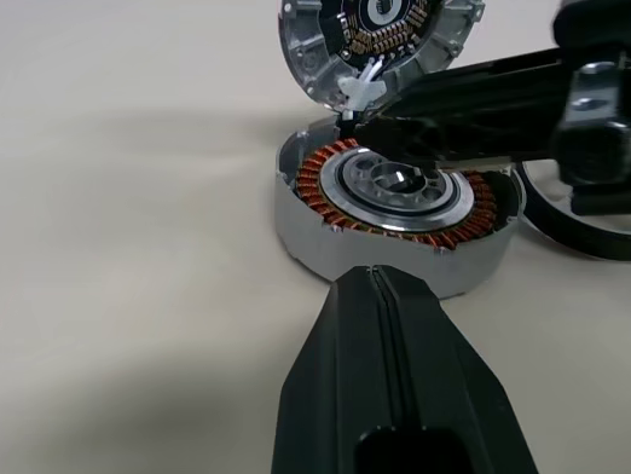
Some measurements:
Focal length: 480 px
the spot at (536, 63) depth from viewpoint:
130 mm.
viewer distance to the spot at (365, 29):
193 mm.
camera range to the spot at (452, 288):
169 mm.
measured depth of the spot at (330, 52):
191 mm.
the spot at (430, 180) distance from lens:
182 mm.
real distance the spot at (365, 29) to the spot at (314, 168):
60 mm.
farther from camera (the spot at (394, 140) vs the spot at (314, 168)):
The spot at (314, 168).
